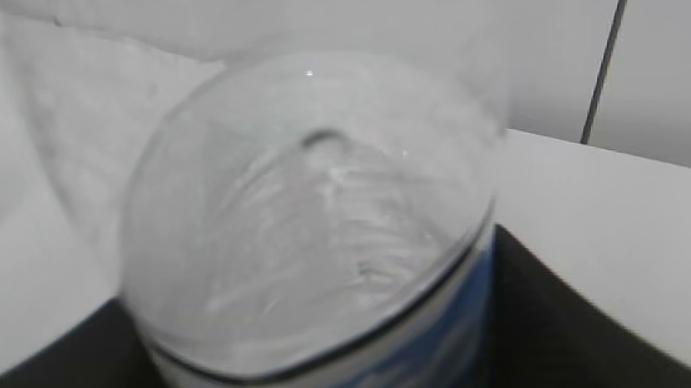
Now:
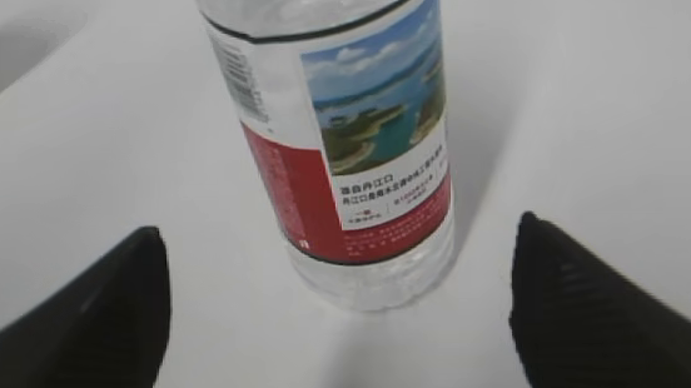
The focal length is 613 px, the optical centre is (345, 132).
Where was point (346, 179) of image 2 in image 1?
out of view
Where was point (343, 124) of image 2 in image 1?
out of view
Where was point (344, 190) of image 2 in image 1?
out of view
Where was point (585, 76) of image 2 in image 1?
hidden
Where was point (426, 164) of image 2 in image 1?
out of view
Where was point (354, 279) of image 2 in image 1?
out of view
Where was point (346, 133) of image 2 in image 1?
out of view
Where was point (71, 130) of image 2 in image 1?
out of view
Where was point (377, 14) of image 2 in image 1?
moved
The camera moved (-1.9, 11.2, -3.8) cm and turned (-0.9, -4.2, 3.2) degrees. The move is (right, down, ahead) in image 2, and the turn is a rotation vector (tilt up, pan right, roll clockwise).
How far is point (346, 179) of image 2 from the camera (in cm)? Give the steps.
In image 1: out of view, so can't triangulate
Depth by eye ~ 17.0 cm
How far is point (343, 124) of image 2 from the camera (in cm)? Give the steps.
In image 1: out of view, so can't triangulate
Depth by eye ~ 15.6 cm
